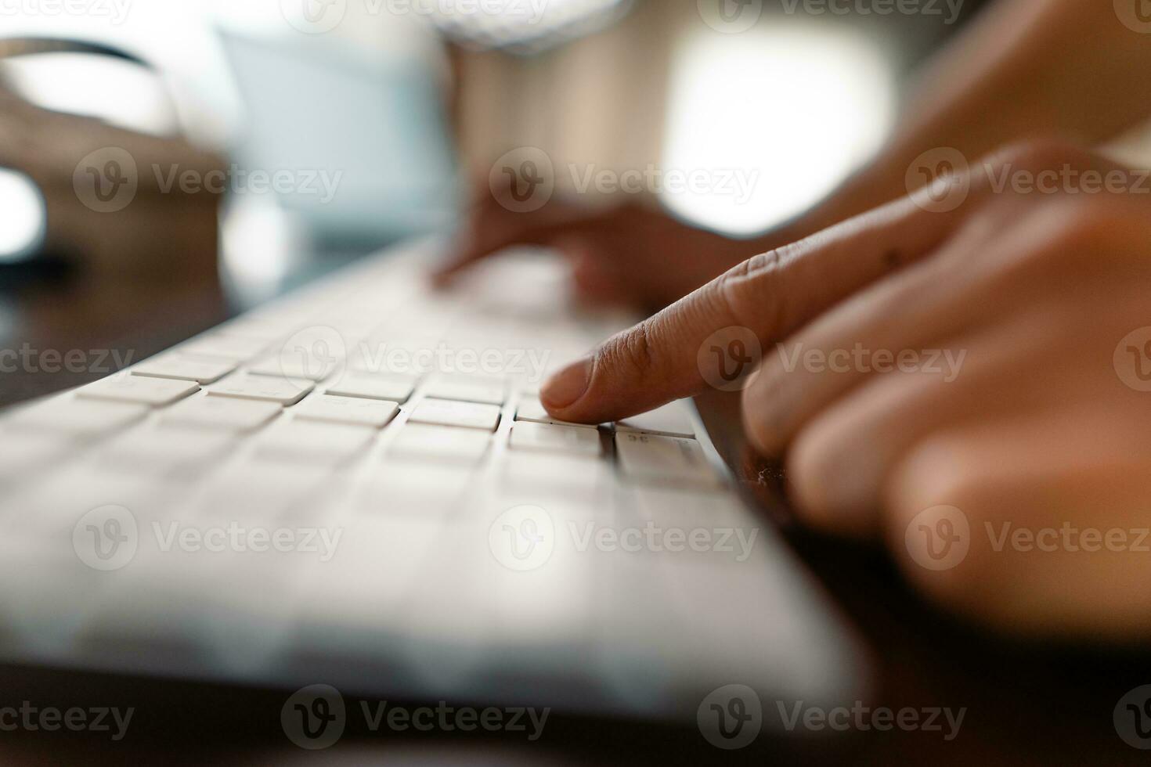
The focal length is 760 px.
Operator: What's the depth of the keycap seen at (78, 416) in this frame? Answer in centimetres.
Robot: Roughly 8.7 centimetres from the viewpoint.
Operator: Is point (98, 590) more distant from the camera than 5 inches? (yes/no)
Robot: No
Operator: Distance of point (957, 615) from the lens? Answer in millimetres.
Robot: Looks like 77 millimetres.
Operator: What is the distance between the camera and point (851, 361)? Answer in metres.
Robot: The depth is 0.107 metres.
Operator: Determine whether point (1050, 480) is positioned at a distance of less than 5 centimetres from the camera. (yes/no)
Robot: No
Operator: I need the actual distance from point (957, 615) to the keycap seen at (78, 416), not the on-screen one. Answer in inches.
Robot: 3.9 inches
